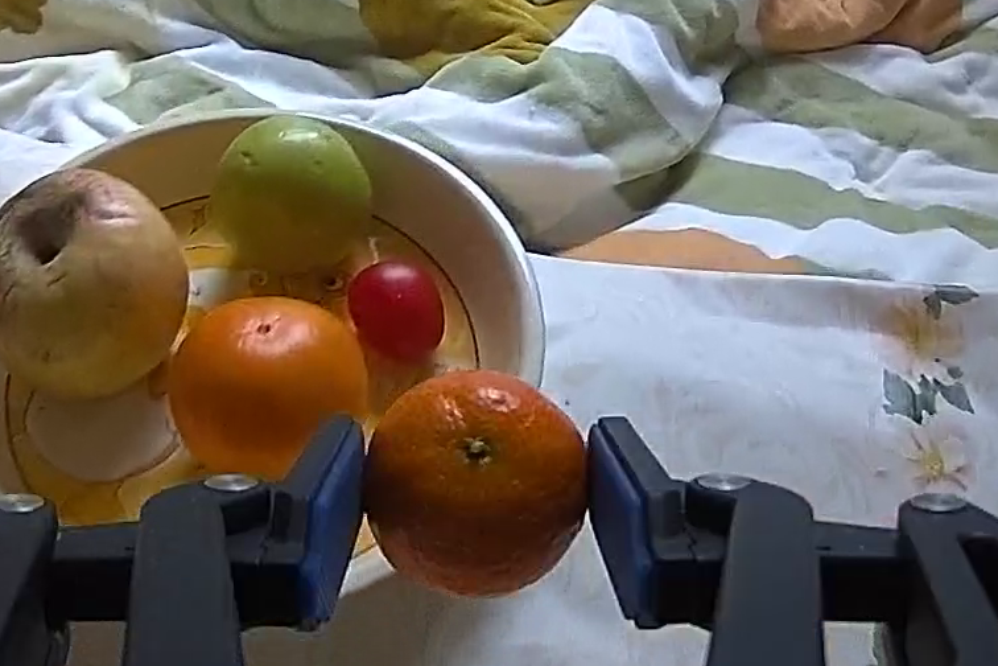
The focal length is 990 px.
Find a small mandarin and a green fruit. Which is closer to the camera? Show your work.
Small mandarin: at (477, 481), depth ≈ 12.6 cm
Green fruit: at (292, 193), depth ≈ 31.6 cm
Comparison: 12.6 < 31.6
Closer to the camera: small mandarin
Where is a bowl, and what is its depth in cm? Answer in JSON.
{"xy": [516, 266], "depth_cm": 31.1}
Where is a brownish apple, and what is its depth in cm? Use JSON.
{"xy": [81, 283], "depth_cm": 26.6}
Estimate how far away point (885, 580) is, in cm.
8.6
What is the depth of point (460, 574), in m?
0.13
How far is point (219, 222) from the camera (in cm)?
32.4
